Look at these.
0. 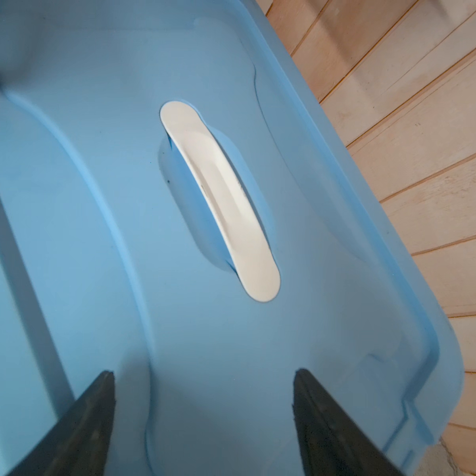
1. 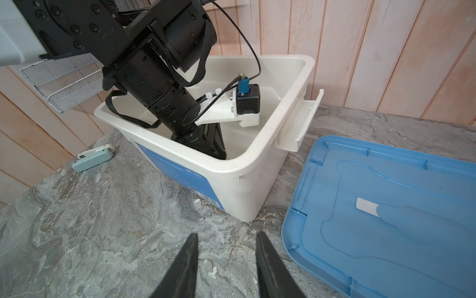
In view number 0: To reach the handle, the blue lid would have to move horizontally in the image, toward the right.
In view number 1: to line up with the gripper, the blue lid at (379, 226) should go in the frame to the left.
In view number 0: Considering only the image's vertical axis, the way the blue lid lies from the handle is down.
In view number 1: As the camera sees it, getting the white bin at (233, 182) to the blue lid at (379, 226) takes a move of 8 inches to the right, 3 inches down and 2 inches forward.
